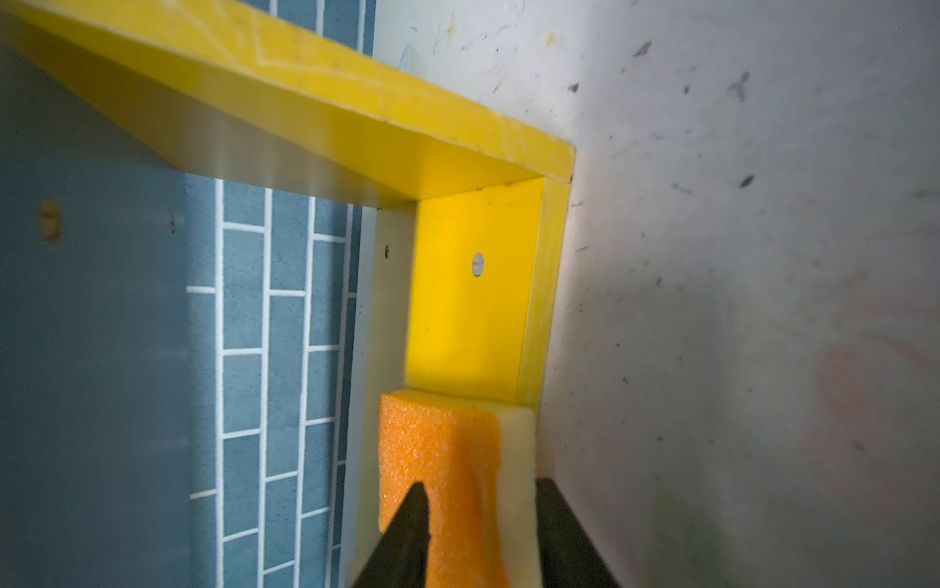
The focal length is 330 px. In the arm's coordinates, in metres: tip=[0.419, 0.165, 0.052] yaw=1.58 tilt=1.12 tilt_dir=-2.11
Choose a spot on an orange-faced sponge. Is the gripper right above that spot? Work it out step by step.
Orange-faced sponge: at (455, 444)
Where the gripper would land: (485, 493)
Gap right in the image ≈ -0.013 m
Gap up in the image ≈ 0.010 m
Image right, in the arm's axes = (cos(yaw), sin(yaw)) = (cos(1.58), sin(1.58)) = (-0.009, 1.000)
Image up, in the arm's axes = (-sin(yaw), cos(yaw)) = (-1.000, -0.009)
Move = gap right · image right + gap up · image up = -0.013 · (-0.009, 1.000) + 0.010 · (-1.000, -0.009) = (-0.010, -0.013) m
Goal = tip + move = (0.419, 0.165) + (-0.010, -0.013) = (0.409, 0.152) m
Distance to move = √((-0.010)² + (-0.013)²) = 0.016 m
Lined up (within 0.02 m)? 0.016 < 0.02, so yes
